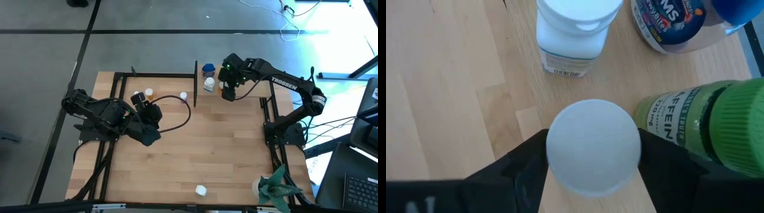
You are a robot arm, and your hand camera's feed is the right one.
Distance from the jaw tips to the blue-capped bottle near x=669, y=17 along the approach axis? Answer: Something like 4.3 cm.
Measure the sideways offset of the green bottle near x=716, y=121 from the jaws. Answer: 4.8 cm to the right.
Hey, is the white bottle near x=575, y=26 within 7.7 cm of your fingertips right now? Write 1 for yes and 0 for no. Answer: 1
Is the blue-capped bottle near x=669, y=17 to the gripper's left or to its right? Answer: Right, I think.
